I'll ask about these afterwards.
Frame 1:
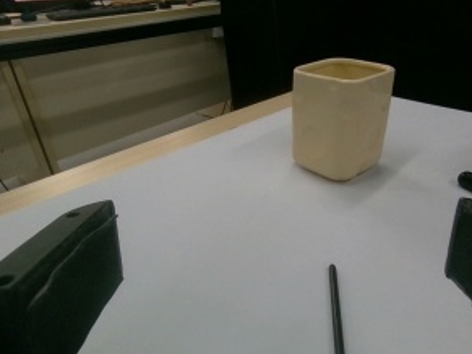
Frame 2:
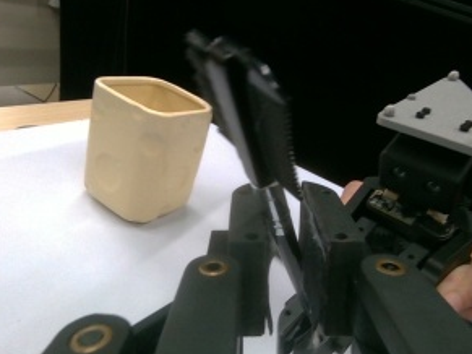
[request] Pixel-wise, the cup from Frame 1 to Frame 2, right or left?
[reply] left
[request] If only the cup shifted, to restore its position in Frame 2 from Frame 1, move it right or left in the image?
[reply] left
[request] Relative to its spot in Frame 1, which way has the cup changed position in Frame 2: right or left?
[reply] left
